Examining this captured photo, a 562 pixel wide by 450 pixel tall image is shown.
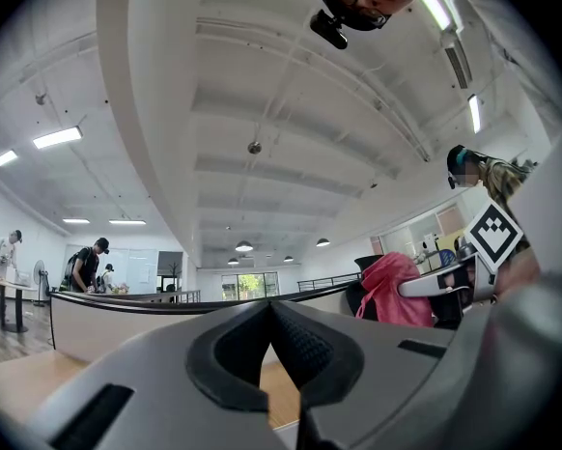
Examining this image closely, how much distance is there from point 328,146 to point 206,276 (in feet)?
19.55

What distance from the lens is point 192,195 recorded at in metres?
3.28

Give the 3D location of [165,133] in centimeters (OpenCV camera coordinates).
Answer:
(-119.3, -99.0, 113.1)

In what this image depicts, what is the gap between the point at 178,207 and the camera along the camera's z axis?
6.882 feet

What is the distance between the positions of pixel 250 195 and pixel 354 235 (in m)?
3.94

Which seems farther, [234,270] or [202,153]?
[234,270]

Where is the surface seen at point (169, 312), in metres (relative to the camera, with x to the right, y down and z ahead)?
(-0.390, 0.310, 0.380)

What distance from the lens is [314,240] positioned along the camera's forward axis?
257.71 inches

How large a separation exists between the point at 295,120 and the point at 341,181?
8.553 ft

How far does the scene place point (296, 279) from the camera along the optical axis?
20.314 ft

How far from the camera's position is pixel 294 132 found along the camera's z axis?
242.9 cm

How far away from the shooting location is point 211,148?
8.658 feet

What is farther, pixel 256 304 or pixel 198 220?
pixel 198 220

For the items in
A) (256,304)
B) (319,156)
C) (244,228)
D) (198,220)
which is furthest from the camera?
(244,228)

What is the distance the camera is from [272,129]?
2.44 meters

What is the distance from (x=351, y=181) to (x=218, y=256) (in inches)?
227.01

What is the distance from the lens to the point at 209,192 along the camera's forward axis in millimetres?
3717

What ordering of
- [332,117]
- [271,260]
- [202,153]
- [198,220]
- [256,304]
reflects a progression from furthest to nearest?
[271,260]
[198,220]
[202,153]
[332,117]
[256,304]

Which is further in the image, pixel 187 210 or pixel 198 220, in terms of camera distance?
pixel 198 220

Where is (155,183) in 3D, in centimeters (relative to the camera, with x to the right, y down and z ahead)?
(-132.9, -46.0, 122.3)

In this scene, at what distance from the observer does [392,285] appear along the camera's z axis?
0.638ft

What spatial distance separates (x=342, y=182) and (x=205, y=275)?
6083mm

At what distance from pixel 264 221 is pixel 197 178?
2.88 meters
